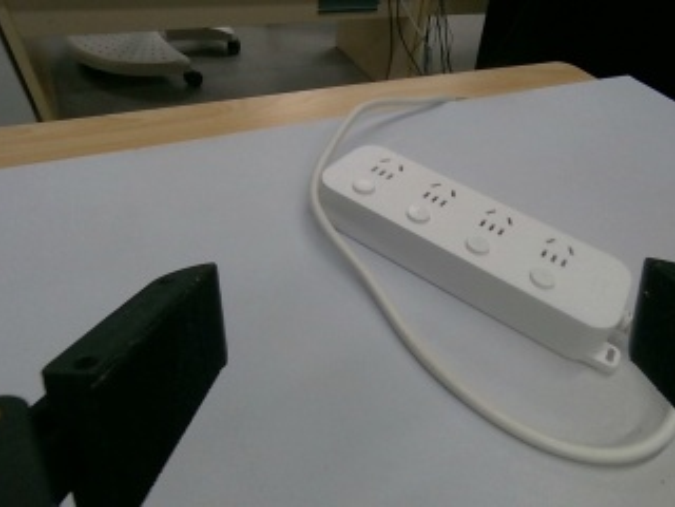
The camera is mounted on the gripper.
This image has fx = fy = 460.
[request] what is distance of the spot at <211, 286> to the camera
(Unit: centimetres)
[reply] Along the camera's viewing axis, the spot at <211, 286> is 9.4 cm out.
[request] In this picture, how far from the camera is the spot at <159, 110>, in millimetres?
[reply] The spot at <159, 110> appears at a camera distance of 444 mm.
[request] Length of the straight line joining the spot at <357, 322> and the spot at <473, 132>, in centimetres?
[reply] Between the spot at <357, 322> and the spot at <473, 132>, the distance is 24.8 cm.
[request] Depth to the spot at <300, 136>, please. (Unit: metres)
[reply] Looking through the camera, the spot at <300, 136> is about 0.393 m away.
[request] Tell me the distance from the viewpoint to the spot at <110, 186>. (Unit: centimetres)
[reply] The depth of the spot at <110, 186> is 33.1 cm.
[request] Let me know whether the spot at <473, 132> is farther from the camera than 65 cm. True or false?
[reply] False.
